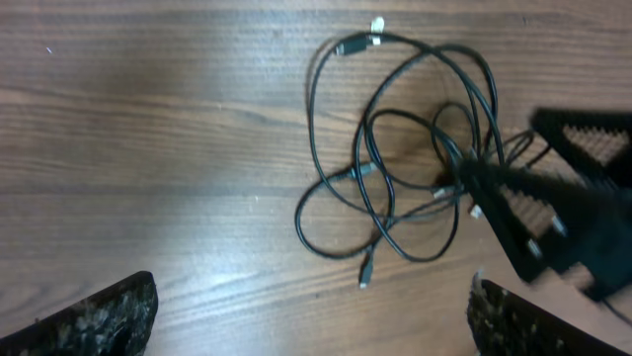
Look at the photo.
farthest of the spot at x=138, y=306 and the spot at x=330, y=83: The spot at x=330, y=83
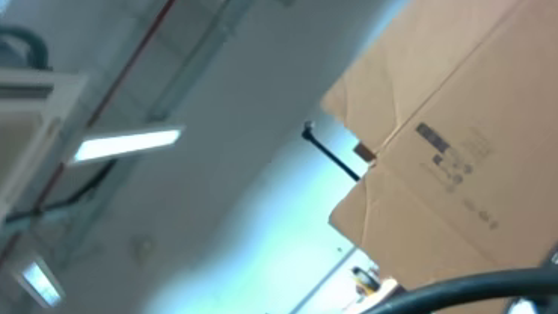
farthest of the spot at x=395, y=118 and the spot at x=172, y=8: The spot at x=172, y=8
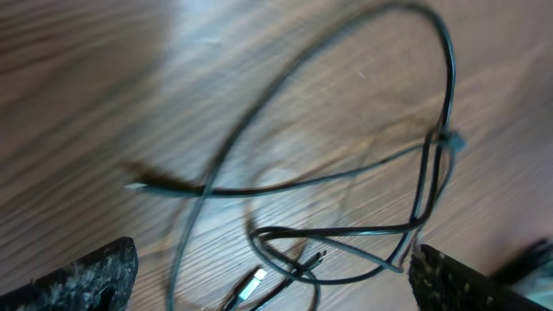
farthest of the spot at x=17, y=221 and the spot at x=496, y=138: The spot at x=496, y=138
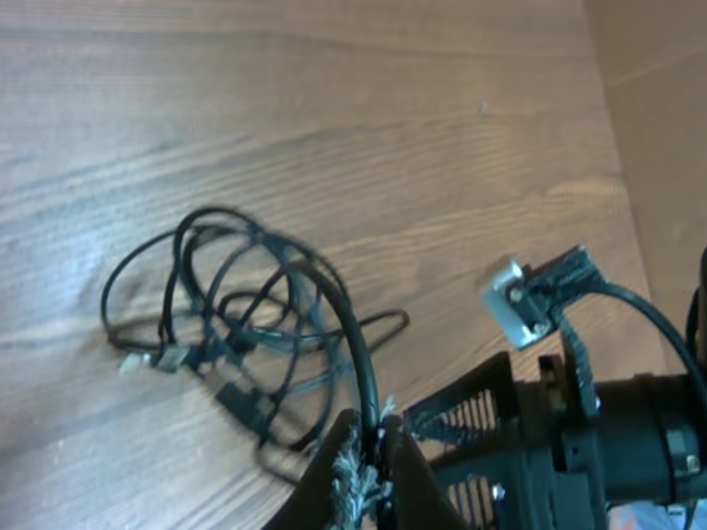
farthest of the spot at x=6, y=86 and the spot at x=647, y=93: The spot at x=647, y=93
